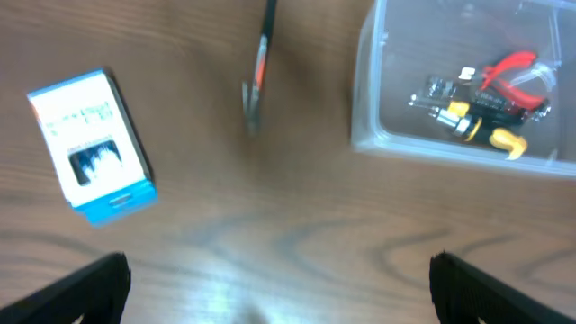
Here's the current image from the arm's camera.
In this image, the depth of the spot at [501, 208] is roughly 14in.
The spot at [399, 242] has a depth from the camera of 13in.
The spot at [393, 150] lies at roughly 14in from the camera.
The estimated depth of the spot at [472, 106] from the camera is 15in.
